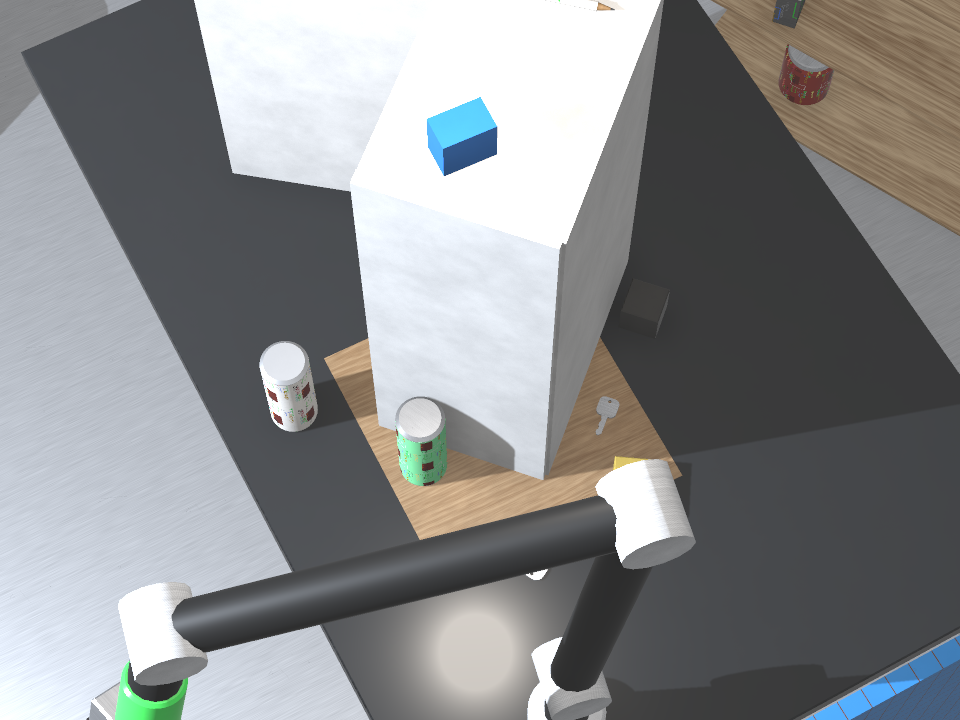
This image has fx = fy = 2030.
(1) Report the depth value at the block at pixel x=462, y=136. Roughly is fine. Don't use digits.
Solution: One hundred seventy-five centimetres
(2) distance the key at pixel x=606, y=411 and pixel x=573, y=396
Roughly is fine. Don't use digits.
Solution: Six centimetres
(3) How distant is the can at pixel x=421, y=440 from the block at pixel x=462, y=136? Roughly is fine. Don't use digits.
Solution: Forty-seven centimetres
(4) Work out how far the can at pixel x=421, y=440 is from the camera's viewpoint. Roughly is fine. Don't use digits.
Solution: Two hundred thirteen centimetres
(5) camera distance: pixel x=549, y=362 less than pixel x=355, y=366? Return a boolean.
Solution: True
(6) Give me the depth of the key at pixel x=606, y=411. Roughly is fine. Don't use digits.
Solution: Two hundred twenty-nine centimetres
(7) Please compute the straight-line distance between pixel x=110, y=343 and pixel x=537, y=635. Roughly is fine. Don't use digits.
Solution: One hundred thirty-eight centimetres
(8) quick q: pixel x=537, y=635 under 130 centimetres from the cam? Return a boolean.
Solution: False
